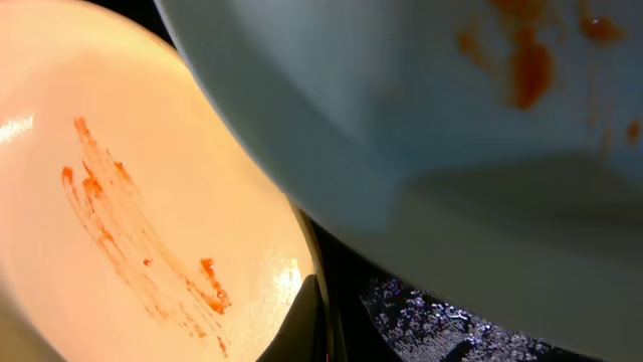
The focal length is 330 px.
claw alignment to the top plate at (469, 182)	right by 3.5 cm, up by 4.0 cm
